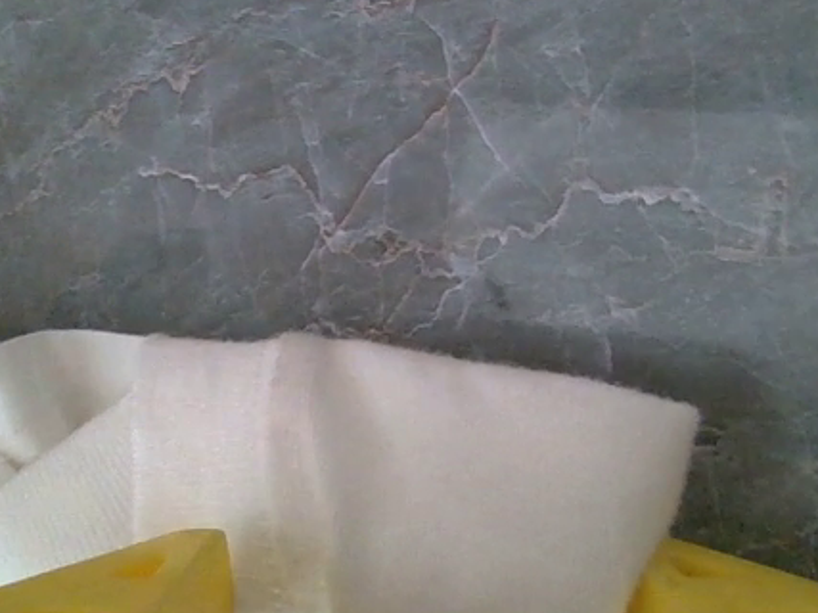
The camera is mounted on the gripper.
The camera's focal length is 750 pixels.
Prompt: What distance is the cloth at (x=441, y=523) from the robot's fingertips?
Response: 7 millimeters

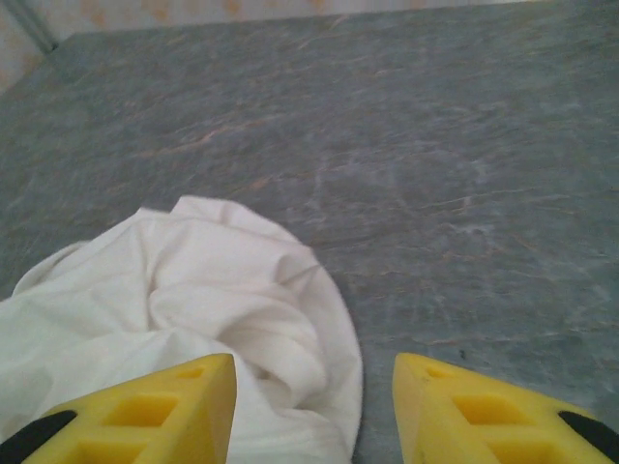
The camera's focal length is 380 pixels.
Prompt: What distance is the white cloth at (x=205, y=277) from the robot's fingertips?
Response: 160 millimeters

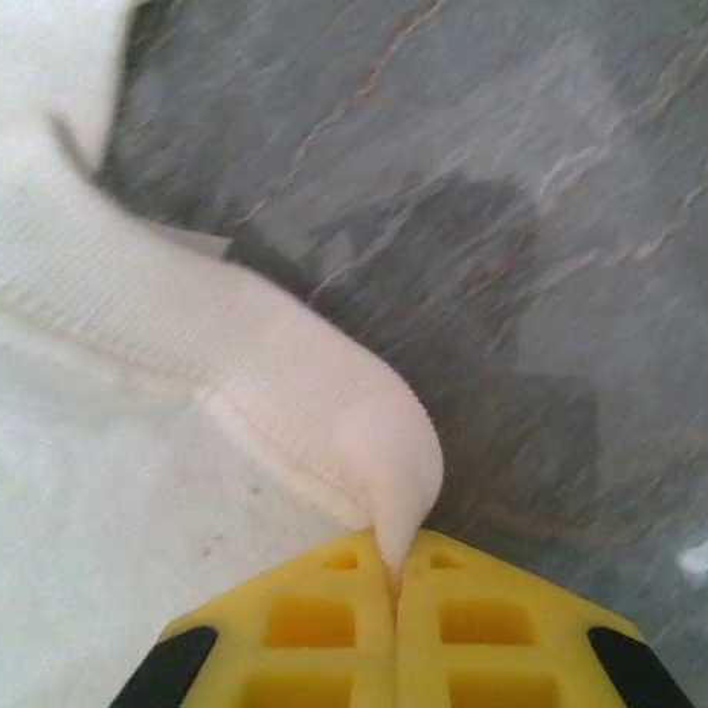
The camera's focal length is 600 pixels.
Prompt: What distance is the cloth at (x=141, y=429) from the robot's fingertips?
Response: 47 millimeters

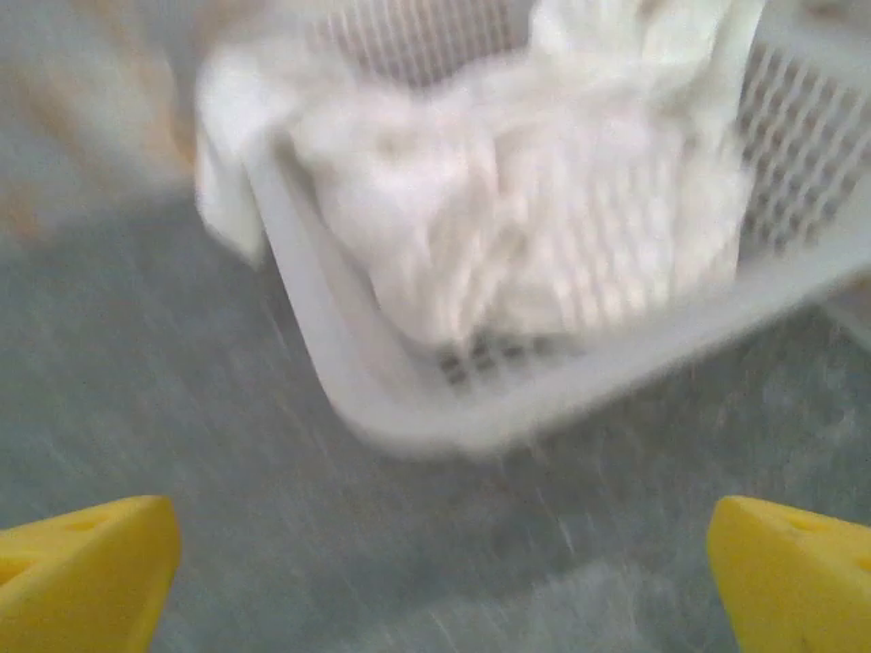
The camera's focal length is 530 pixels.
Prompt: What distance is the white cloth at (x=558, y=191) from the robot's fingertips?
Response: 180 millimeters

